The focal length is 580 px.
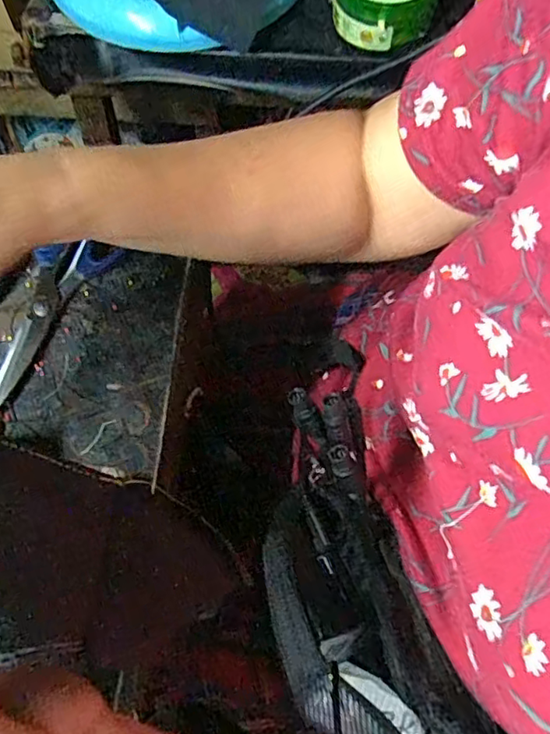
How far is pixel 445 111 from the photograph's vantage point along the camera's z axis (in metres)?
0.282

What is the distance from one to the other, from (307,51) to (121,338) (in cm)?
42.8

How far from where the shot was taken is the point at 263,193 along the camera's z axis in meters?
0.321

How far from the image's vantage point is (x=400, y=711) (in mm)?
383

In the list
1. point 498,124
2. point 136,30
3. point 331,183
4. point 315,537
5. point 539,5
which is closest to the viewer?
point 539,5

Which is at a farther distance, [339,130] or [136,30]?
[136,30]

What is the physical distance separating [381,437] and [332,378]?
91mm

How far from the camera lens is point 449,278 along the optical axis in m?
0.282

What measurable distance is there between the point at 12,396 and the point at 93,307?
7.7 cm

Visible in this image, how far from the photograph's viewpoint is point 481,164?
11.05 inches

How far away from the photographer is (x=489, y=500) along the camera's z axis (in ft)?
0.862

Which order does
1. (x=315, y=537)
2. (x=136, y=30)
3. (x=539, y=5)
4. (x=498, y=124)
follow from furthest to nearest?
(x=136, y=30)
(x=315, y=537)
(x=498, y=124)
(x=539, y=5)

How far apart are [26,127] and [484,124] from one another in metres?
0.989

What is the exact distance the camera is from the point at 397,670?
0.356m

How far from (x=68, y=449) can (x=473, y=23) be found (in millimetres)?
299

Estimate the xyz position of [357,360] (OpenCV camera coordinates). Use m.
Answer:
(0.056, -0.005, 0.427)

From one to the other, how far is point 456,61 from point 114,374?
246 mm

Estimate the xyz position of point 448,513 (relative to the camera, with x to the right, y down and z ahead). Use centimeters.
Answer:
(7.8, 6.8, 28.0)

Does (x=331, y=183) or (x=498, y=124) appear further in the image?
(x=331, y=183)

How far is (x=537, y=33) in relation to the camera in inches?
9.13

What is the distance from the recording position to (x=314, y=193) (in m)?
0.334

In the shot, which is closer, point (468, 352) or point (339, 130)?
point (468, 352)

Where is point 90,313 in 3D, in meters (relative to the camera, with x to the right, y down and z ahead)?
(-0.122, -0.035, 0.369)
